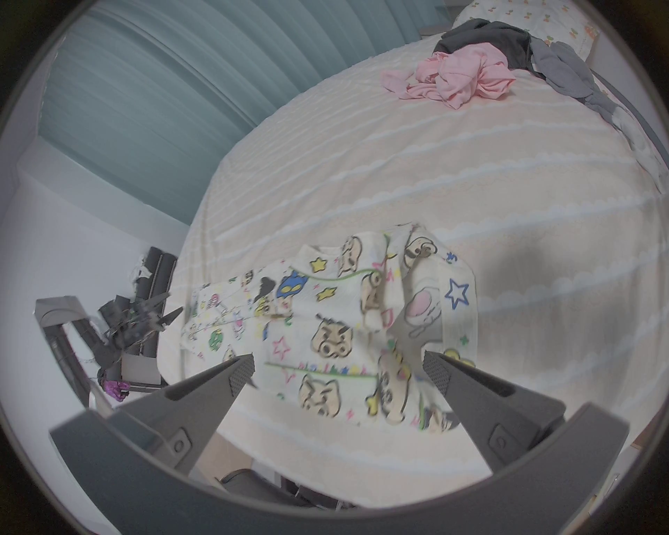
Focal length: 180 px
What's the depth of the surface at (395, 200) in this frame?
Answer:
Its depth is about 8.5 in.
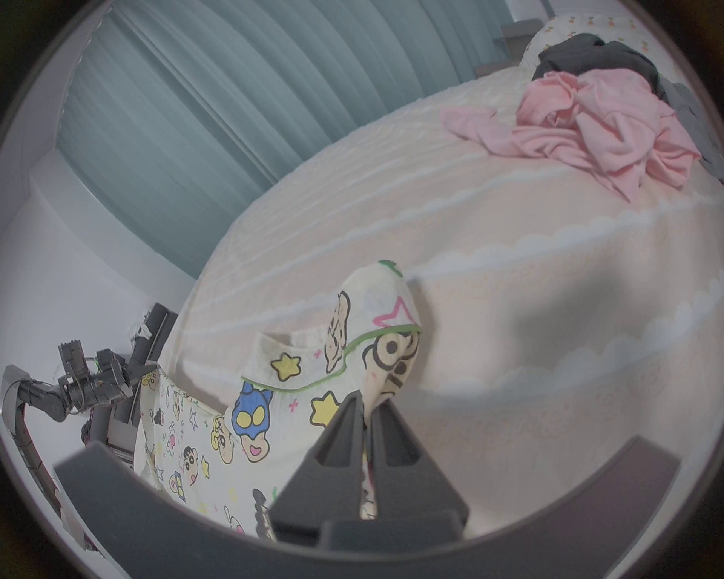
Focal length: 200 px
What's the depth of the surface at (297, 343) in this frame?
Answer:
Its depth is about 5.9 in.
